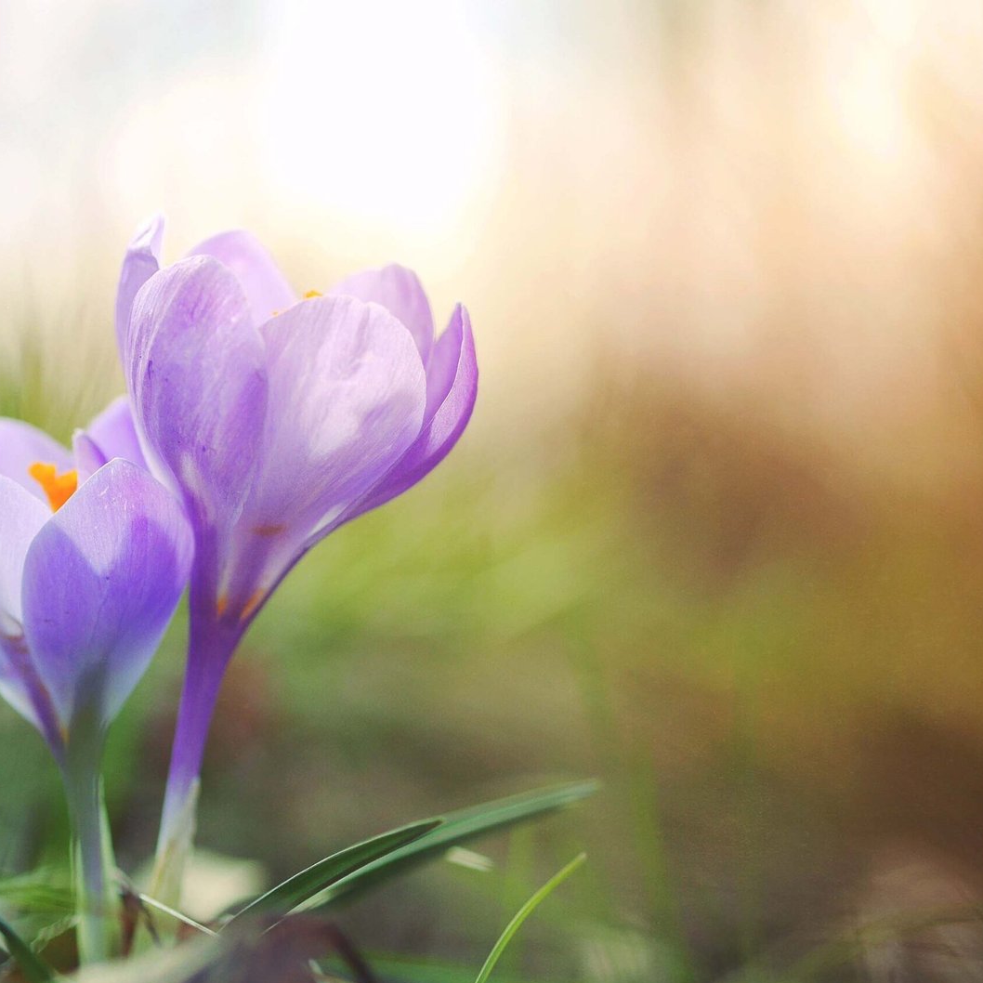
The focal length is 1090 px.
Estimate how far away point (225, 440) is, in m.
0.148
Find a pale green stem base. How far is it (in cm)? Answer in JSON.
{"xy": [91, 847], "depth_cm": 15.5}
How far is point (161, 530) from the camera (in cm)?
14.4
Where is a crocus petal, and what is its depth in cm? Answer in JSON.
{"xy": [198, 386], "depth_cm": 14.4}
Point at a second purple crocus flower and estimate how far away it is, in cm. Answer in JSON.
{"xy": [270, 433], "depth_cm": 15.0}
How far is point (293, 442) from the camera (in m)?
0.151
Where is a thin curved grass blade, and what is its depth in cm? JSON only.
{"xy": [452, 837], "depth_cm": 16.5}
